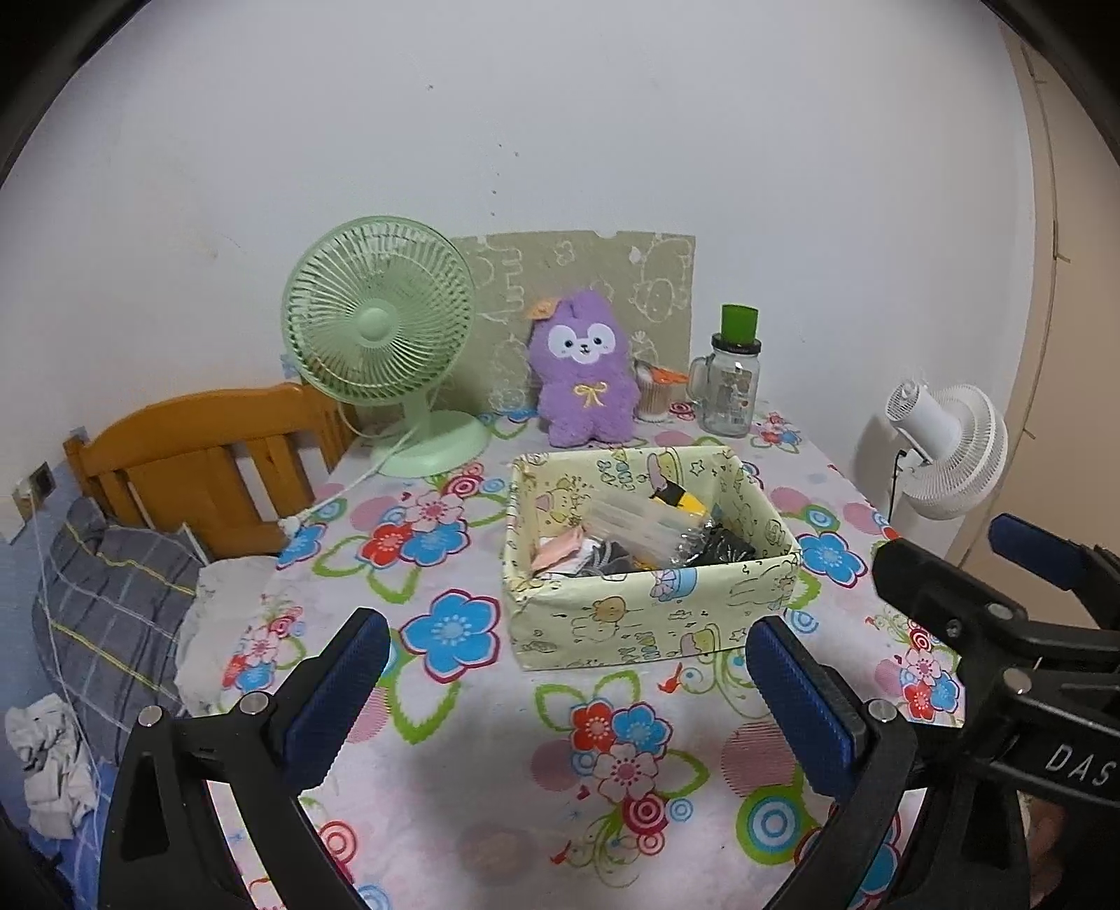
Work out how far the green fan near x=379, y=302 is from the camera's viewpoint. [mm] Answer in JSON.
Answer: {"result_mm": 370}
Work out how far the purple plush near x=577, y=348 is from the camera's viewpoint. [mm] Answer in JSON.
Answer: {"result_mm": 555}
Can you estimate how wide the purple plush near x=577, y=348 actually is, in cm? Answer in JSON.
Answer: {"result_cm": 12.4}
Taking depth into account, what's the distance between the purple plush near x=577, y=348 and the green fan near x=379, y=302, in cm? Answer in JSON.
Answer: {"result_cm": 27.4}
